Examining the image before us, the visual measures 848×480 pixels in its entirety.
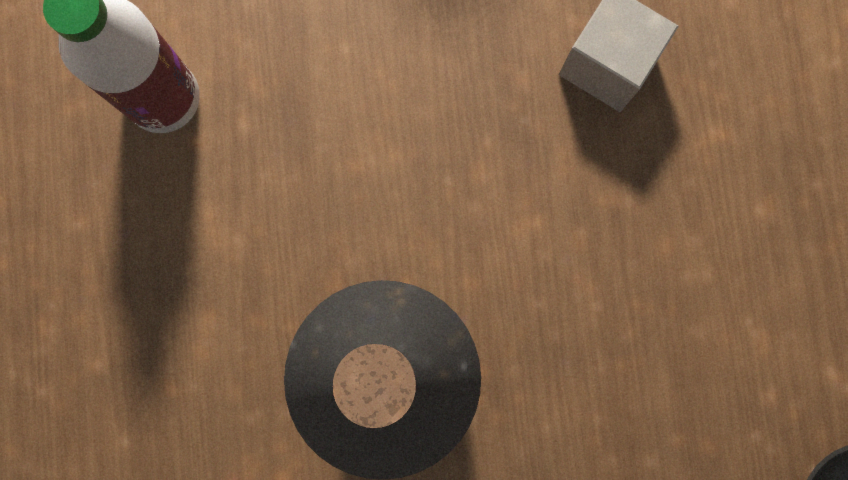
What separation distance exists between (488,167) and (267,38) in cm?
18.6

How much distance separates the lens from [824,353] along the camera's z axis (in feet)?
2.116

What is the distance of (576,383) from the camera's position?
0.642 m

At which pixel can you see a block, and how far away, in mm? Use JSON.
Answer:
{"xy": [617, 51], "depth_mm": 606}

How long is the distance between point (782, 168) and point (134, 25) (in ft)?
1.471

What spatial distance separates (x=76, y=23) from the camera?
0.489m

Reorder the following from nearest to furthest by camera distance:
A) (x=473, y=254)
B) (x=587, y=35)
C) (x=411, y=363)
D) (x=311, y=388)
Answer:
(x=411, y=363)
(x=311, y=388)
(x=587, y=35)
(x=473, y=254)

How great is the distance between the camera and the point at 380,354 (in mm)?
334

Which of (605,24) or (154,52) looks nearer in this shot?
(154,52)

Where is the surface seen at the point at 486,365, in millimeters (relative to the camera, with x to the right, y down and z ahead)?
(44, 87, 643)

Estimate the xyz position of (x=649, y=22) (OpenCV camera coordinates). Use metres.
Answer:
(0.149, -0.143, 0.608)

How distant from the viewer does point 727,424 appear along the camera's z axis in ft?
2.096

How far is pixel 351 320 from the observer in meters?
0.384

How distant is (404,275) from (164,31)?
0.249m

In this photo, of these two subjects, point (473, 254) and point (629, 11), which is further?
point (473, 254)

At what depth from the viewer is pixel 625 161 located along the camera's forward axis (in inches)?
25.99

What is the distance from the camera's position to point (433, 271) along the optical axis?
0.650 meters

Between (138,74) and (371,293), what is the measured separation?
0.237m
